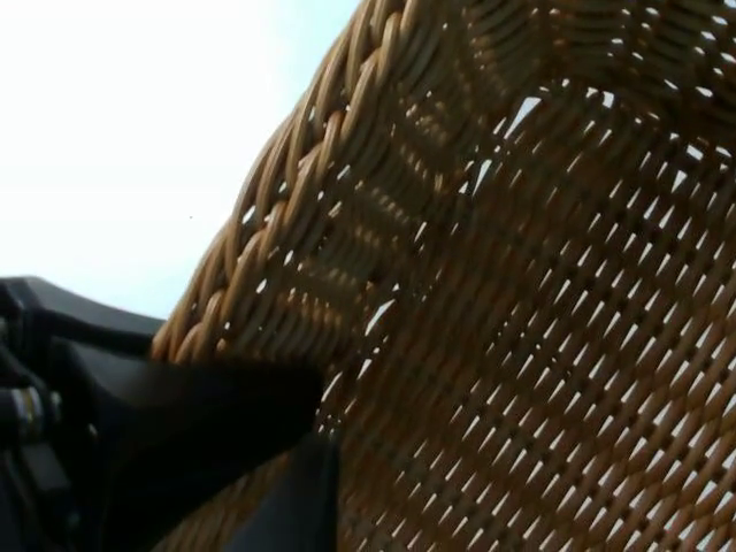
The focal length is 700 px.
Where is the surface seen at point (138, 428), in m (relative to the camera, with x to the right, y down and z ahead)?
(-0.043, 0.025, 0.132)

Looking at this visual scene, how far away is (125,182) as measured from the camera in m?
0.435

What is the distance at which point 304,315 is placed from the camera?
187mm

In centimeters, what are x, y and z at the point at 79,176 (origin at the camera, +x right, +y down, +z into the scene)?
(-18.1, -7.5, 44.5)

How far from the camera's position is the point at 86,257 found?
42.8cm

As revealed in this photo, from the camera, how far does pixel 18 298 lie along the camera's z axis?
0.153 meters

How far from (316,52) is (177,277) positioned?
0.520 ft

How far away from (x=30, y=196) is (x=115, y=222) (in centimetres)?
6.7

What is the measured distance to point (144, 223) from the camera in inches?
16.70

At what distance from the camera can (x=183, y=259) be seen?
41.1 centimetres

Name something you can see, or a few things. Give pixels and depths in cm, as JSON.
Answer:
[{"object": "black angular shell", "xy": [174, 427], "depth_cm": 14.1}]

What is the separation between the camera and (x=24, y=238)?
443mm

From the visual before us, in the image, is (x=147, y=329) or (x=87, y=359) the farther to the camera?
(x=147, y=329)

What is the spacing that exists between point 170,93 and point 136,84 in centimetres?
2.7

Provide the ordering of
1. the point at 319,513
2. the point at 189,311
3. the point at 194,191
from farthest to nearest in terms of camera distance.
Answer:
the point at 194,191 > the point at 189,311 > the point at 319,513

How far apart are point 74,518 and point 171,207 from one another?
0.319 m

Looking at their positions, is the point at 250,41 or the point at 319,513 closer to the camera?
the point at 319,513

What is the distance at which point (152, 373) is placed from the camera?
14.3cm
